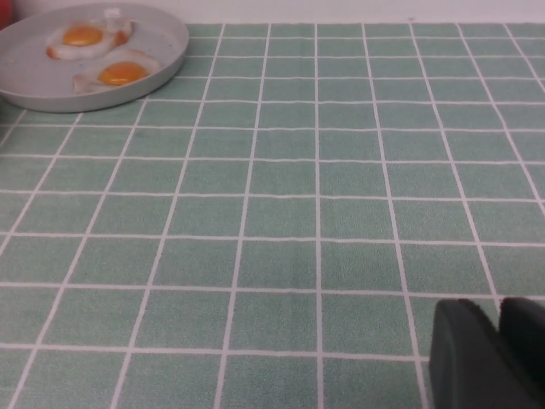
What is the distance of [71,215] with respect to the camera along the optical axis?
0.339 meters

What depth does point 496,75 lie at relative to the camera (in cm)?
45.8

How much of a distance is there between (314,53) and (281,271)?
276 millimetres

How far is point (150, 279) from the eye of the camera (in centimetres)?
29.6

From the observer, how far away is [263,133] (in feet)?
1.318

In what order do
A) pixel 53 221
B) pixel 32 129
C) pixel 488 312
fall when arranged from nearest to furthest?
pixel 488 312, pixel 53 221, pixel 32 129

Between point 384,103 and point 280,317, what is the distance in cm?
22.9

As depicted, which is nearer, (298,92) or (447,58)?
(298,92)

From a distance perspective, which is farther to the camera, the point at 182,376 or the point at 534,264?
the point at 534,264

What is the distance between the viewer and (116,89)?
416mm

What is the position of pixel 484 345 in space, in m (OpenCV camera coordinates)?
(0.038, 0.025, 0.091)

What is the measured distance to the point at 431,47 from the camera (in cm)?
50.2

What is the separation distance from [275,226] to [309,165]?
0.067m

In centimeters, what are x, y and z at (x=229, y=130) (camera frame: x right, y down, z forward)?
(-3.4, -5.8, 40.6)

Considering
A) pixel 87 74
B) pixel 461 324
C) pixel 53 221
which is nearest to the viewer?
pixel 461 324

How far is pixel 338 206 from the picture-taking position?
33.7 cm

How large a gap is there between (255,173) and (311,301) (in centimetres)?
11.8

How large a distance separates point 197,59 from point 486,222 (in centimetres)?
30.8

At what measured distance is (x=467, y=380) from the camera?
84mm

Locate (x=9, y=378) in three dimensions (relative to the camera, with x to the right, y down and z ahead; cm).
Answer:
(-12.8, 8.5, 25.3)

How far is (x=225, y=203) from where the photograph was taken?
342 mm

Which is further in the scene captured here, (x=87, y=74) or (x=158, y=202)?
(x=87, y=74)

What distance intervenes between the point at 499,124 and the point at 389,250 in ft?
0.552
